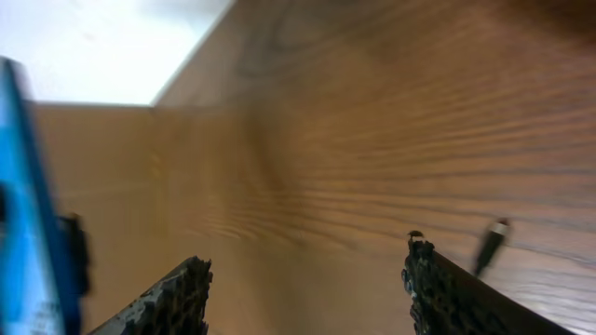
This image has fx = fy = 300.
Would a 3 cm advance of the TCP along its approach vector fall short of the phone? Answer yes or no.
=> no
Vertically, in the tool's frame, how far is it from the tool tip's line to the phone (cm)? Round it.
=> down 2 cm
In the left-right direction, how far is the phone from the fingers (cm)? Round it.
=> left 10 cm
